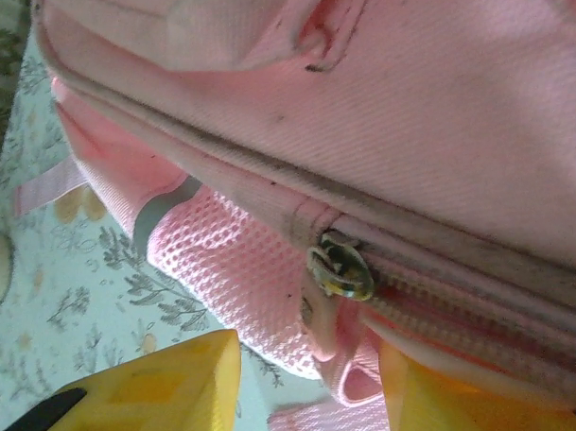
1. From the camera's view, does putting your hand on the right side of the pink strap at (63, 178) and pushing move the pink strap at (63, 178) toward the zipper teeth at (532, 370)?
no
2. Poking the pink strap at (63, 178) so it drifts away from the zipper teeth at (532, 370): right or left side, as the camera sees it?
right
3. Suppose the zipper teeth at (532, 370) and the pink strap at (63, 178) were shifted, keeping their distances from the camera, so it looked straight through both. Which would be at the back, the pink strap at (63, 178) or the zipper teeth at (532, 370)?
the pink strap
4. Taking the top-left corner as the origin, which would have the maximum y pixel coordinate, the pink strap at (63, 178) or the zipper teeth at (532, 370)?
the zipper teeth
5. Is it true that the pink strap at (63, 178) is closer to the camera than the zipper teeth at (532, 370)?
no
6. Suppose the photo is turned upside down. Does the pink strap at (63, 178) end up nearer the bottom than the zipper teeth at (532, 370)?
yes
